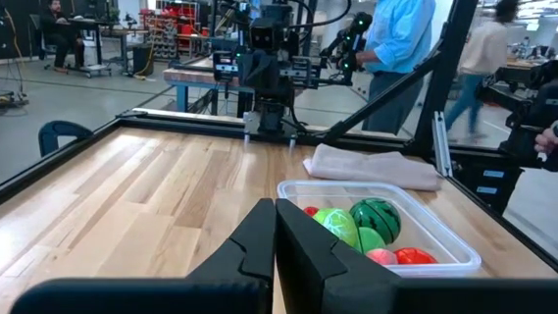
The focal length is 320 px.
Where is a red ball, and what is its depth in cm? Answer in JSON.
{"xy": [410, 255], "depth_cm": 31.6}
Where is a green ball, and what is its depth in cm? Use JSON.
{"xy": [373, 211], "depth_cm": 37.6}
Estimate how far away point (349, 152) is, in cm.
68.6
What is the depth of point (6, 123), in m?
2.966
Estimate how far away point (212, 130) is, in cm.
76.9
